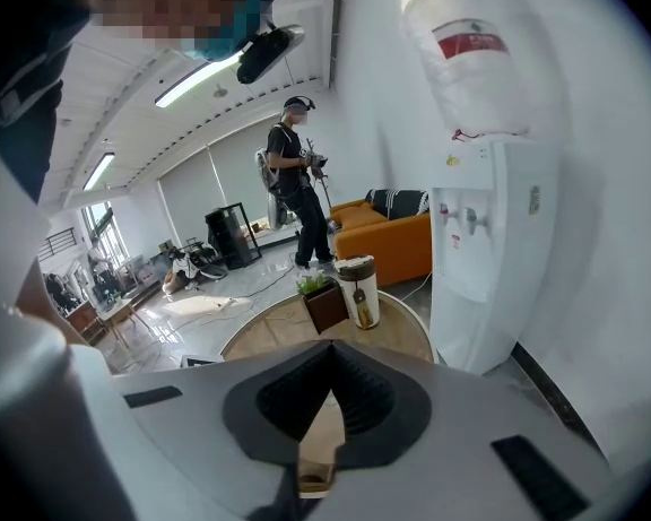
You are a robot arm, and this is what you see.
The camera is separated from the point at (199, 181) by 3.083 m.
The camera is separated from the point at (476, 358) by 0.404 m.
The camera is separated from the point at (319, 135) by 2.643 m.
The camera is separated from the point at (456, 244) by 0.458 m.
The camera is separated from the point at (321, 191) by 3.087 m.
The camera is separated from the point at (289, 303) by 0.660 m.
